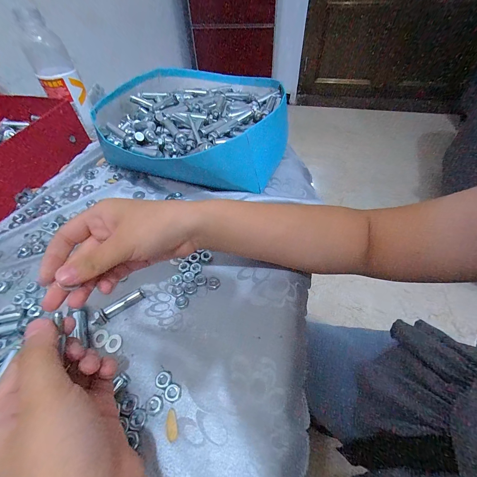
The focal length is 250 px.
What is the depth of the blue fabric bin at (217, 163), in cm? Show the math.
Endpoints: (91, 115), (288, 137)
Actual span ≈ 33.9 cm
Span in pixels = √((288 − 91)² + (137 − 115)²) = 198 px
Distance from the camera = focal length × actual span / span in pixels = 250 × 33.9 / 198 = 42.8 cm
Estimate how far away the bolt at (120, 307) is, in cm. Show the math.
Endpoints: (90, 323), (144, 294)
Actual span ≈ 6.4 cm
Span in pixels = √((144 − 90)² + (323 − 294)²) = 61 px
Distance from the camera = focal length × actual span / span in pixels = 250 × 6.4 / 61 = 26.2 cm
